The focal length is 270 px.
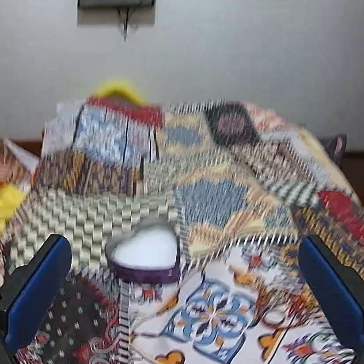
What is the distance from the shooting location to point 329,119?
5.725 feet

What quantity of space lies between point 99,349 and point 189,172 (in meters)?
0.383

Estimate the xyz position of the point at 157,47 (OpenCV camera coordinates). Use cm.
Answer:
(-13.2, -72.0, 133.0)

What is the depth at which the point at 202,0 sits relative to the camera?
47.91 inches

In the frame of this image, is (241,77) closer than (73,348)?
No

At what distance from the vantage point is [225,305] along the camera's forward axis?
25.8cm

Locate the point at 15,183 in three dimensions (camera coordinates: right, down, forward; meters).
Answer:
(-0.585, 0.016, 0.829)

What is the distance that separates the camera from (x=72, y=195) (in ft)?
1.591

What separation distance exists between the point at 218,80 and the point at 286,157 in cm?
92.8

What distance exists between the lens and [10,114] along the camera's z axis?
4.477ft

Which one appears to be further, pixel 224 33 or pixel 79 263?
pixel 224 33

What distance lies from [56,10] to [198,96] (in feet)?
3.150

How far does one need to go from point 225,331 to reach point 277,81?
5.296 feet

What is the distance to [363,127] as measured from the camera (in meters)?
1.836

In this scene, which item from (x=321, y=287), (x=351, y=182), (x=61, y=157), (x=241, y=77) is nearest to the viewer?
(x=321, y=287)

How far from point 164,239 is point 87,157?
31.1 cm

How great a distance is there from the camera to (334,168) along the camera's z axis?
0.691 meters

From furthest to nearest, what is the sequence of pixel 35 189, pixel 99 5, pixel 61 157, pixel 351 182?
pixel 351 182 > pixel 99 5 > pixel 61 157 > pixel 35 189

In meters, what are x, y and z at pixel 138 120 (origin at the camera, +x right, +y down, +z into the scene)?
(-0.130, -0.180, 0.778)

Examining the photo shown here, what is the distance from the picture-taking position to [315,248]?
9.7 cm

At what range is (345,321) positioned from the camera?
6.8cm

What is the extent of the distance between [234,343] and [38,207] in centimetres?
36.8

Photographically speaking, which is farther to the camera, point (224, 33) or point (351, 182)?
point (351, 182)
